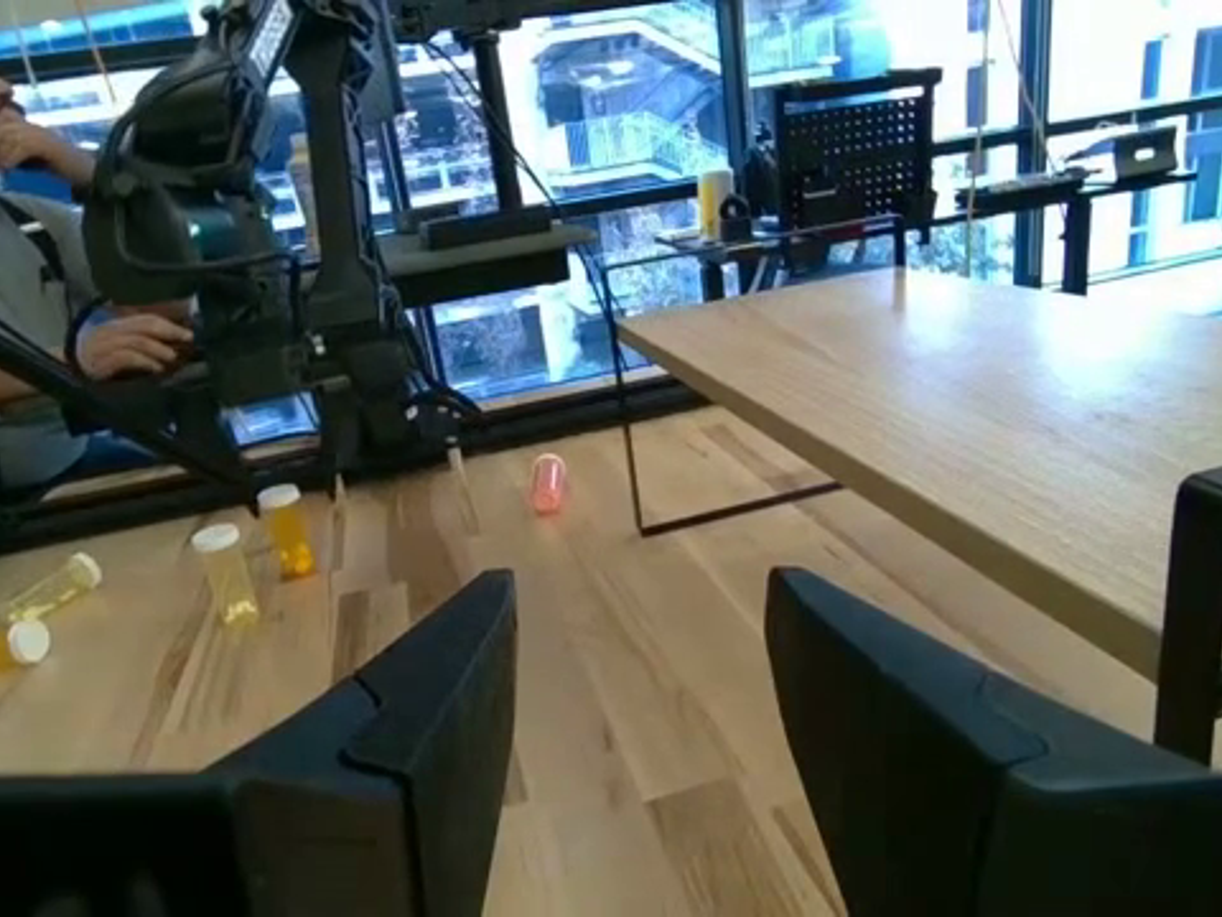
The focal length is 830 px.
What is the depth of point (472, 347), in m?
3.441
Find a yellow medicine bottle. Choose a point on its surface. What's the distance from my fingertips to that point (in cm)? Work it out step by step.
Where the fingertips would meet: at (657, 602), depth ≈ 10.9 cm
Yellow medicine bottle: at (281, 497), depth ≈ 57.5 cm
Ahead = object depth - fingertip depth = 57.5 - 10.9 = 46.6 cm
Right of the fingertips ≈ -21.7 cm
Down from the fingertips ≈ 0.7 cm
Distance = √(ahead² + right² + down²) = √(46.6² + (-21.7)² + 0.7²) = 51.4 cm
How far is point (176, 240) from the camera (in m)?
0.455
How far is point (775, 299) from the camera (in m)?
0.499
